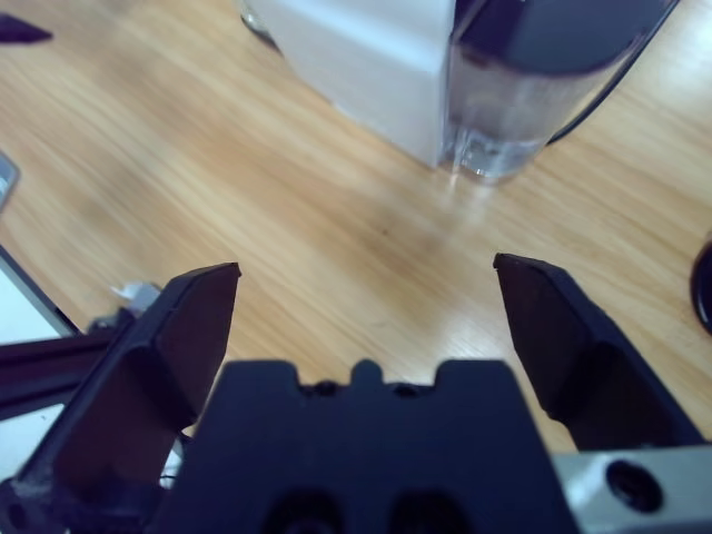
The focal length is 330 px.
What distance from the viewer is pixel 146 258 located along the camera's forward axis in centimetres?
37.4

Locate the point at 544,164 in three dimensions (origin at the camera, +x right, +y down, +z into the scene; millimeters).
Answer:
(161, -106, 296)

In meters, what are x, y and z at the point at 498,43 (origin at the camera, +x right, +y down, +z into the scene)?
(0.059, -0.106, 0.145)

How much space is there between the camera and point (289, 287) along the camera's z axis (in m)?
0.339

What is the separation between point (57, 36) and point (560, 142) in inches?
24.81

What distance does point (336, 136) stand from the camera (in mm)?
335

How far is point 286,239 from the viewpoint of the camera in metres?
0.342

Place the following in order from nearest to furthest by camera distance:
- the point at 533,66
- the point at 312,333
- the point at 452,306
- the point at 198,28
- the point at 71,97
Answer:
the point at 533,66 → the point at 452,306 → the point at 312,333 → the point at 198,28 → the point at 71,97

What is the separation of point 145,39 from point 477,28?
43.0 centimetres

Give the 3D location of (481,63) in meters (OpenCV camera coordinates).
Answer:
(0.053, -0.100, 0.151)

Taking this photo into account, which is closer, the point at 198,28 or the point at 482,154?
the point at 482,154

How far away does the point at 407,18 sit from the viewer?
15.6 cm

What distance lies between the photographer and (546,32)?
5.57 inches

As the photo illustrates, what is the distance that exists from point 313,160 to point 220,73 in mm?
152

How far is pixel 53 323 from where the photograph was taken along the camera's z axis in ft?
1.332

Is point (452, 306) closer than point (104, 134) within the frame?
Yes

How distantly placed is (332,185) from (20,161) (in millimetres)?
434

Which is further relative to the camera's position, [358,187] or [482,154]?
[358,187]

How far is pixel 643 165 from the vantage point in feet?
0.918

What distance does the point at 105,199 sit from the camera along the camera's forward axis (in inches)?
15.27

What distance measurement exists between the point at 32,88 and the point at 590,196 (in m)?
0.680

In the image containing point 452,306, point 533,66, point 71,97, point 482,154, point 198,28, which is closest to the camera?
point 533,66

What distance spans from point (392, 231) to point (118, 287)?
322 millimetres
